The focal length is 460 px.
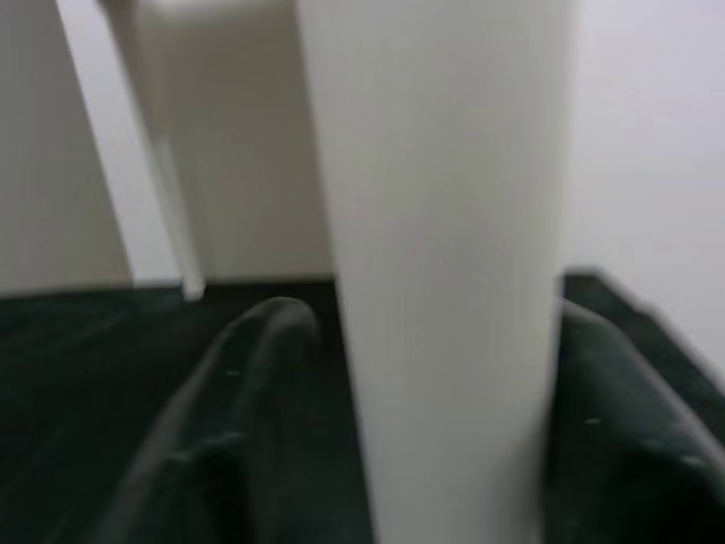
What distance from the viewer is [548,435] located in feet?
0.201

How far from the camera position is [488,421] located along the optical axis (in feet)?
0.211

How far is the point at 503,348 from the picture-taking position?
0.063 m

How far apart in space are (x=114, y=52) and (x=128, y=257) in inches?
9.98

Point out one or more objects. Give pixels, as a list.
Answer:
- leg [443,226]

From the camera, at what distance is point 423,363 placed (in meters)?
0.064

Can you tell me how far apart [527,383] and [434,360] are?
0.013 m

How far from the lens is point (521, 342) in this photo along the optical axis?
0.063 metres

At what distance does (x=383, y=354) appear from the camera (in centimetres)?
6.6

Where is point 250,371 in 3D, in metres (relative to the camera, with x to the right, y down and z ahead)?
(-0.016, 0.015, 0.065)

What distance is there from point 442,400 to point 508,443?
1.1cm

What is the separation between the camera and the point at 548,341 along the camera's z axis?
64mm

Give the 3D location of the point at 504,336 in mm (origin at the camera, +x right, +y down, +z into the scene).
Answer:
(20, 9, 63)

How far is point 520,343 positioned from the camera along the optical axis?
6.3 centimetres
